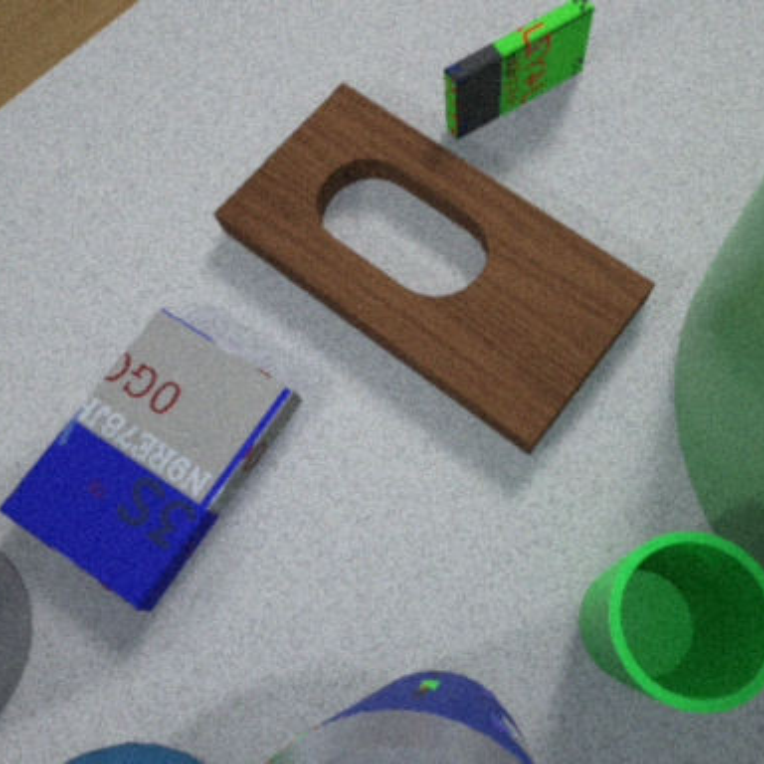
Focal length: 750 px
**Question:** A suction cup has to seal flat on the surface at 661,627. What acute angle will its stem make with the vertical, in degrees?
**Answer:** 0

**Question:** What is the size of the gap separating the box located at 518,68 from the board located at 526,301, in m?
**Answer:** 0.012

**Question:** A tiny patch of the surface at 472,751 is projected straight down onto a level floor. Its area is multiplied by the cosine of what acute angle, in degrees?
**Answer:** 45

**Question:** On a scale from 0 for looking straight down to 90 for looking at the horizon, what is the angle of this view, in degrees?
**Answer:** 20

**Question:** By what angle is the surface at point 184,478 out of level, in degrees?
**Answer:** 0

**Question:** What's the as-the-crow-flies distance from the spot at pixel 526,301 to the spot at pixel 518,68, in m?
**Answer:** 0.088

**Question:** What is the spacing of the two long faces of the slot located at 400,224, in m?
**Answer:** 0.036

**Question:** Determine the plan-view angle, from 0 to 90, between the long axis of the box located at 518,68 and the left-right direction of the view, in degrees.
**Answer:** 31

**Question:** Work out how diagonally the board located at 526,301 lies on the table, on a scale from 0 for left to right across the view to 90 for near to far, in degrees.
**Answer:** 40

